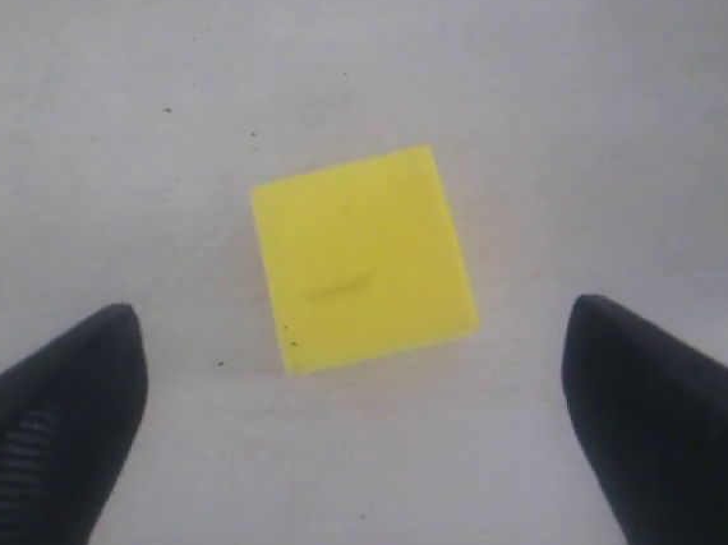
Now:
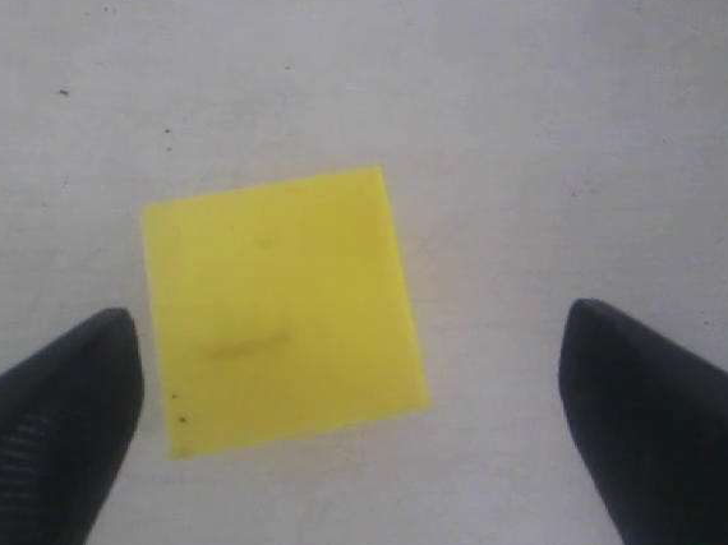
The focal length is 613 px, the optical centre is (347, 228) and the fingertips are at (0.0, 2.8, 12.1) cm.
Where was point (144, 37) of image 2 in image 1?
[228, 59]
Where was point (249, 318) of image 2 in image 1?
[338, 269]
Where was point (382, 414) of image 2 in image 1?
[444, 336]
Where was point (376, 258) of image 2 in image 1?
[431, 218]
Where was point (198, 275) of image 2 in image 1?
[298, 238]
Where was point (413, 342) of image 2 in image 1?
[464, 281]
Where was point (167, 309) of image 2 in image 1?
[277, 266]
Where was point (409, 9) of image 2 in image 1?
[443, 14]
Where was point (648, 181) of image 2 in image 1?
[662, 148]
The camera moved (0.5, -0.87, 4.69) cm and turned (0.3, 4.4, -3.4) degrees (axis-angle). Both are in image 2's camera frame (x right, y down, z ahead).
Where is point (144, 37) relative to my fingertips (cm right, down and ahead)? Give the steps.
Same point in image 1: (228, 59)
Lens distortion: small
Without the rotation = (228, 59) rotated by (-0.3, -4.4, 3.4) degrees = (189, 51)
Disparity in x = 189 - 144 = 45 px
Pixels from centre = 189 - 347 = -158 px
Depth = (focal length * move right - pixels from centre * move ahead) / disparity = (613 * 0.5 - (-158) * 4.69) / 45 = (306.5 - (-741.02)) / 45 = 1047.52 / 45 = 23.3 cm
Right of the camera = (x - centre x) * depth / focal length = (144 - 347) * 23.3 / 613 = -7.7 cm
Down from the camera = (y - centre y) * depth / focal length = (37 - 228) * 23.3 / 613 = -7.3 cm
Offset = (right, down, depth) - fingertips = (-7.7, -7.3, 23.3) - (0.0, 2.8, 12.1) = (-7.7, -10.1, 11.2) cm
Would the fingertips close on that exact spot? no
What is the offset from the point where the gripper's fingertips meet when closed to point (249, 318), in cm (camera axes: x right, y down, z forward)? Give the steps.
Same point in image 1: (338, 269)
Lens distortion: small
Without the rotation = (338, 269) rotated by (-0.3, -4.4, 3.4) degrees = (288, 270)
Disparity in y = 270 - 318 = -48 px
Pixels from centre = 270 - 228 = 42 px
Depth = (focal length * move down - pixels from centre * move ahead) / disparity = (613 * (-0.87) - 42 * 4.69) / (-48) = (-533.31 - 196.98) / (-48) = -730.29 / (-48) = 15.2 cm
Right of the camera = (x - centre x) * depth / focal length = (249 - 347) * 15.2 / 613 = -2.4 cm
Down from the camera = (y - centre y) * depth / focal length = (318 - 228) * 15.2 / 613 = 2.2 cm
Offset = (right, down, depth) - fingertips = (-2.4, 2.2, 15.2) - (0.0, 2.8, 12.1) = (-2.4, -0.6, 3.1) cm
Would the fingertips close on that exact spot? no
